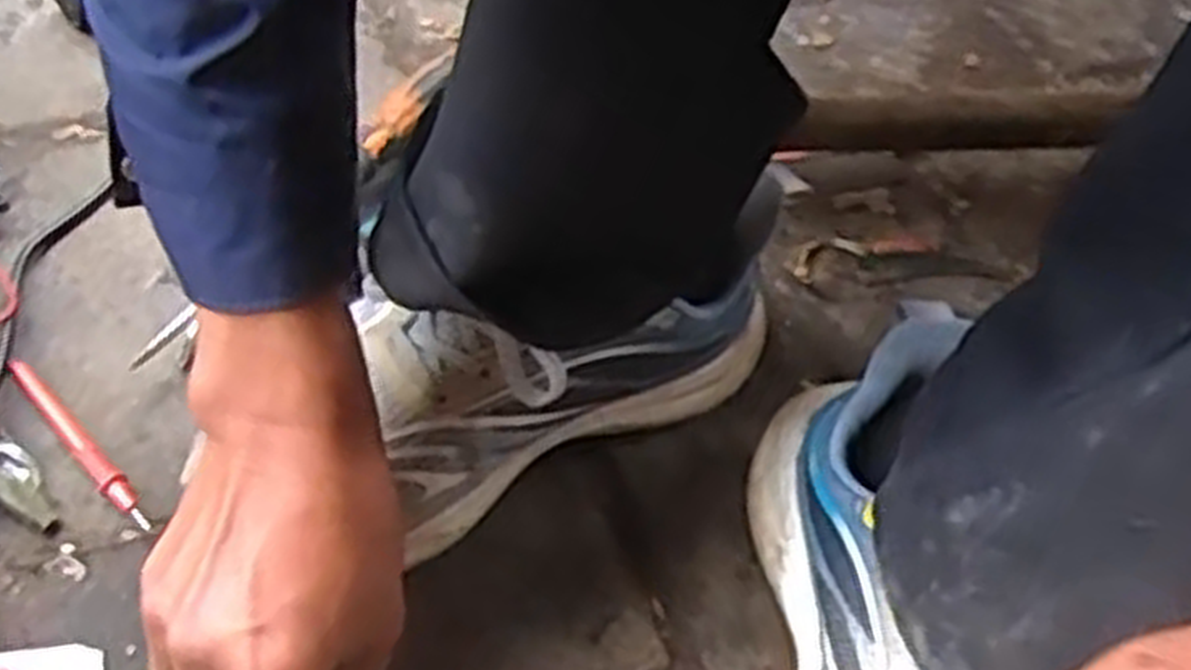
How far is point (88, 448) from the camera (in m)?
0.516
